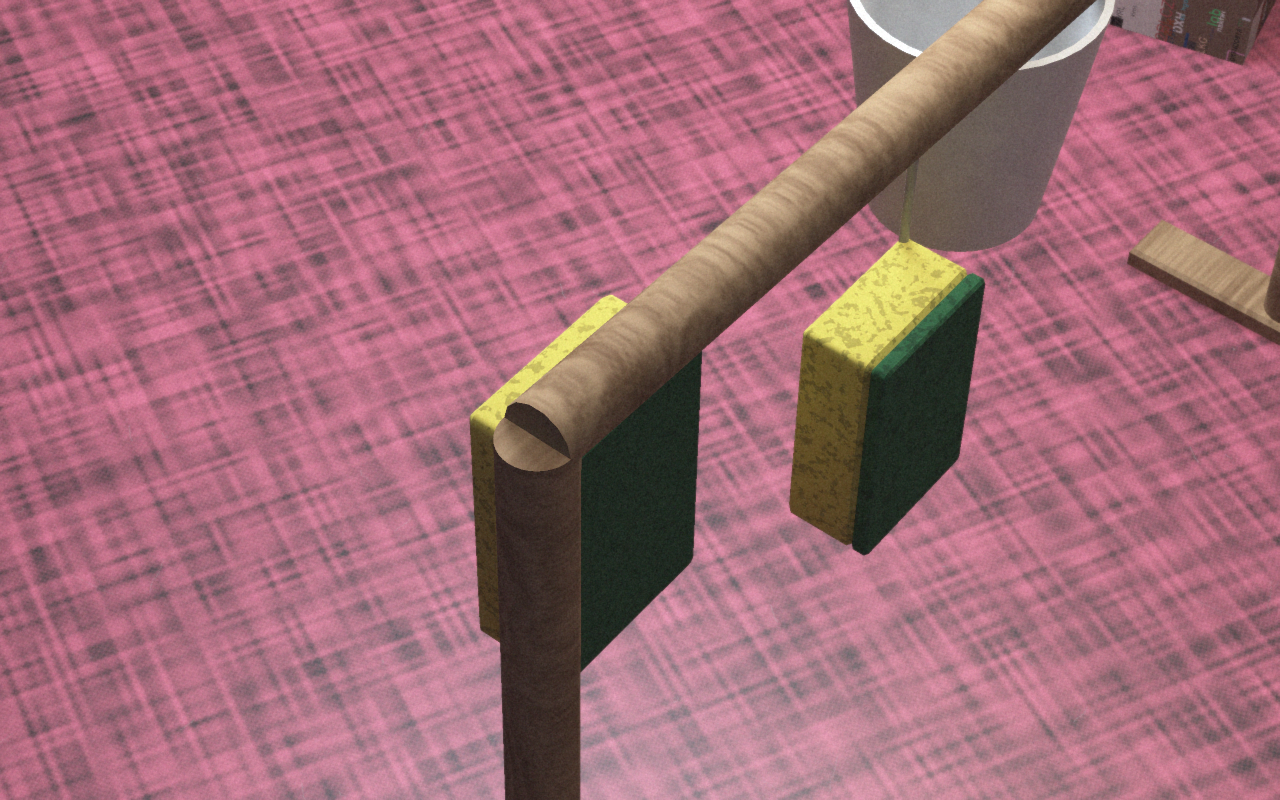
I'd like to know the distance between pixel (1171, 226) and pixel (847, 659). Use meters. Tell me briefly.
Answer: Going straight from pixel (1171, 226) to pixel (847, 659) covers 0.31 m.
I'd like to know the distance between the sponge seen at (884, 394) and pixel (1226, 278). Use meters. Use a full sentence.
Answer: Going straight from the sponge seen at (884, 394) to pixel (1226, 278) covers 0.52 m.
I'd like to know the distance between pixel (320, 393) and pixel (581, 418). Use meters. Tell me briefly.
Answer: Going straight from pixel (320, 393) to pixel (581, 418) covers 0.55 m.
I'd like to know the distance between pixel (1252, 319) and pixel (856, 422). Use meters. Tell me briefly.
Answer: Going straight from pixel (1252, 319) to pixel (856, 422) covers 0.50 m.
The sponge seen at (884, 394) or pixel (1252, 319): which one is farther away from the camera? Use a full sentence.
Answer: Between the sponge seen at (884, 394) and pixel (1252, 319), the greater distance from the camera belongs to pixel (1252, 319).
Which is further into the scene, pixel (1171, 226) or pixel (856, 422)? Use a full sentence.
Answer: Comparing pixel (856, 422) and pixel (1171, 226), the more distant object is pixel (1171, 226).
